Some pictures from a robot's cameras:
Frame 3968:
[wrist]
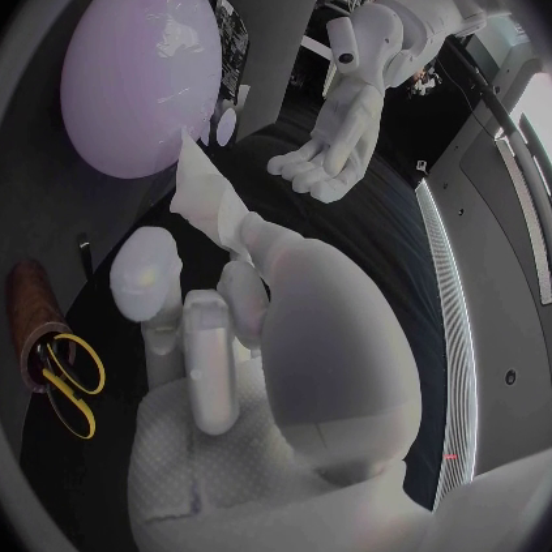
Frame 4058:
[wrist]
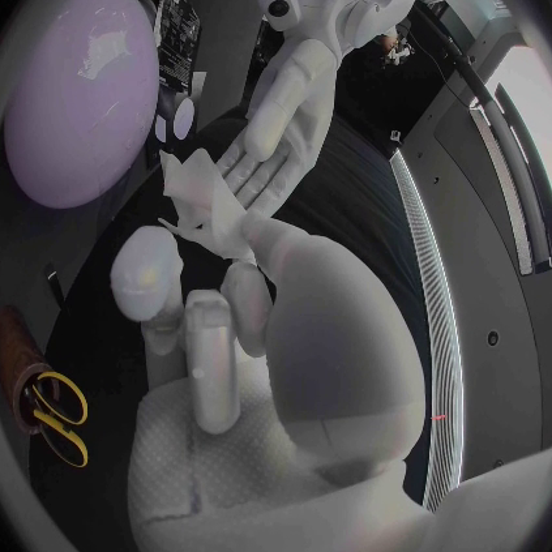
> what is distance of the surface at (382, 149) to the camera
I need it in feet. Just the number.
6.5
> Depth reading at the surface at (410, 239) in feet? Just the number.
4.5
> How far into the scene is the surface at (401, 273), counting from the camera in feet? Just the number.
3.7
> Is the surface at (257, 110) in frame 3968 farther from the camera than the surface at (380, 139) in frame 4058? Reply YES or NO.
NO.
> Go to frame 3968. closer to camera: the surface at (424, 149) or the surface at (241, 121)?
surface at (241, 121)
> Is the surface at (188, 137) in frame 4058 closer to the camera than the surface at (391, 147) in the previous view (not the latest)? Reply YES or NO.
YES.
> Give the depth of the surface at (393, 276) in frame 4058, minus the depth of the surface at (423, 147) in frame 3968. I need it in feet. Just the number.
-1.8
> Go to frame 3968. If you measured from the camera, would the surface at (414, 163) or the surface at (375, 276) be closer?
surface at (375, 276)
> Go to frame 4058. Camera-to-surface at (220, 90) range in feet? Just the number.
1.3
